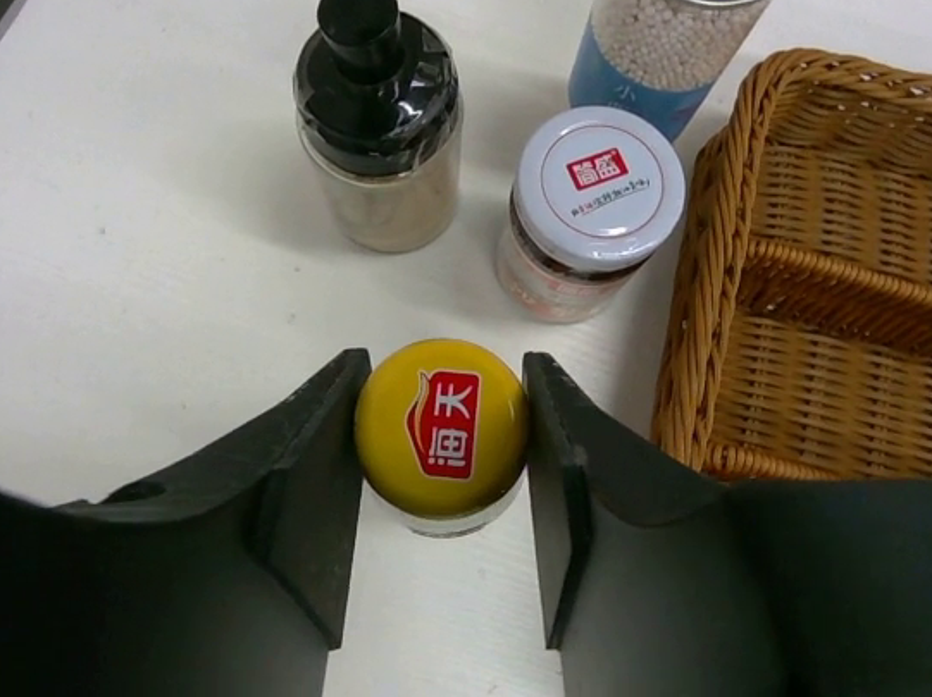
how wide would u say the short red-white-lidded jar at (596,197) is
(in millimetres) Approx. 58mm.
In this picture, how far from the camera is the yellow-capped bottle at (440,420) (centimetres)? Approx. 12.0cm.
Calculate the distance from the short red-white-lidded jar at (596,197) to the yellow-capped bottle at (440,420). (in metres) Approx. 0.142m.
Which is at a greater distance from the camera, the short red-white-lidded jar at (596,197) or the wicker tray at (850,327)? The wicker tray.
